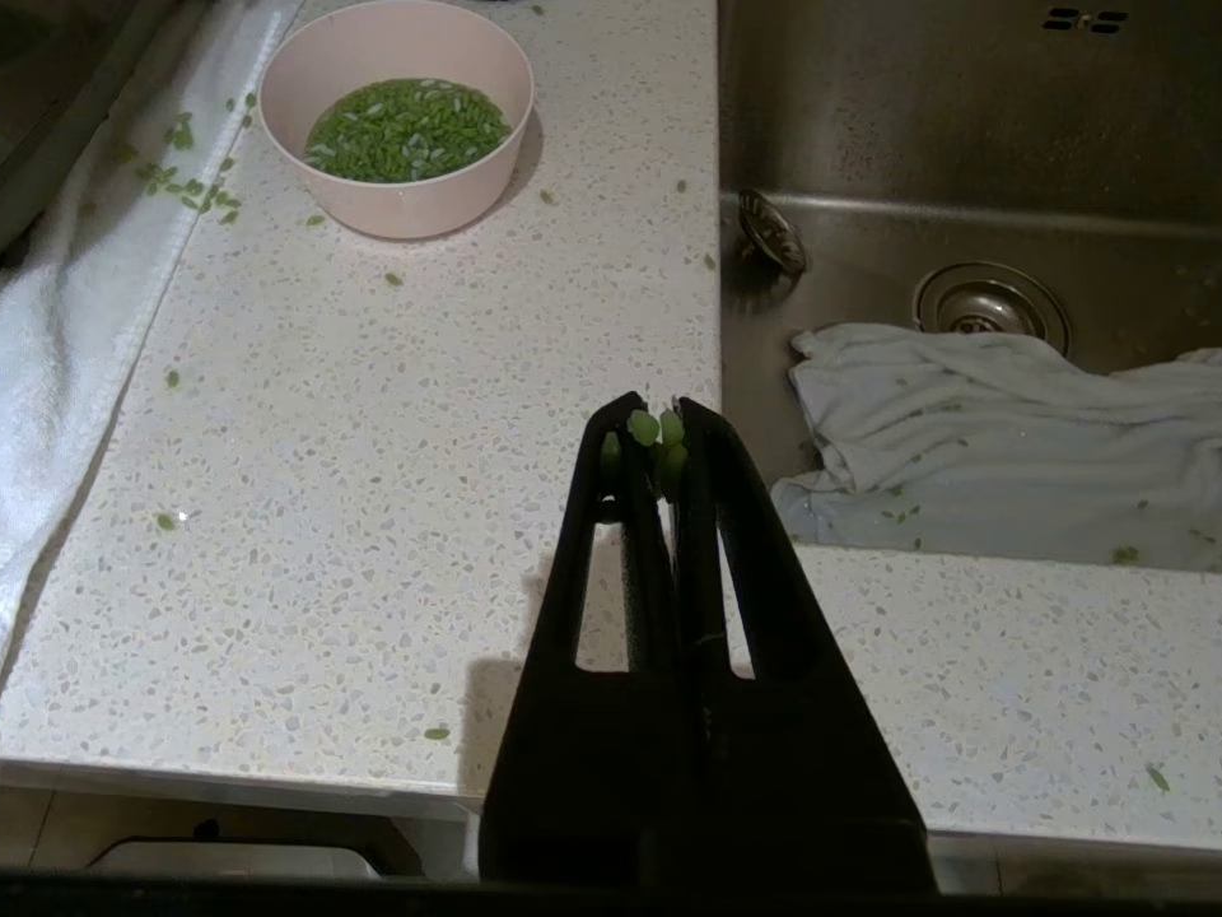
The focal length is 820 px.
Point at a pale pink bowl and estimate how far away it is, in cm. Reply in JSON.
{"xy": [390, 40], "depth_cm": 39.2}
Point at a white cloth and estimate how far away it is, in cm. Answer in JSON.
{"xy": [1012, 456], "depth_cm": 57.5}
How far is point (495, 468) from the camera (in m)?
0.339
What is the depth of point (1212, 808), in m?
0.278
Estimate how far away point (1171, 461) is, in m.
0.589
